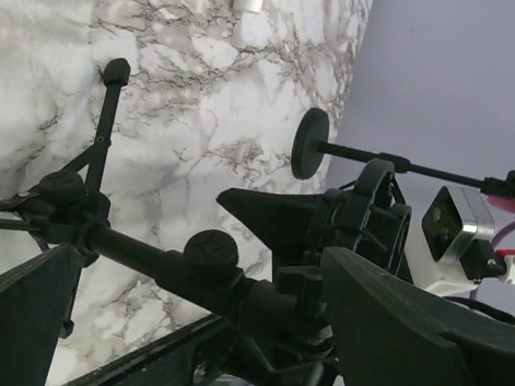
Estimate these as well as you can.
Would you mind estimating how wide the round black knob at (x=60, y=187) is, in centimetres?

2.1 centimetres.

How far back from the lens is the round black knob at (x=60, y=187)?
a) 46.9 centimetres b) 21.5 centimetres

b

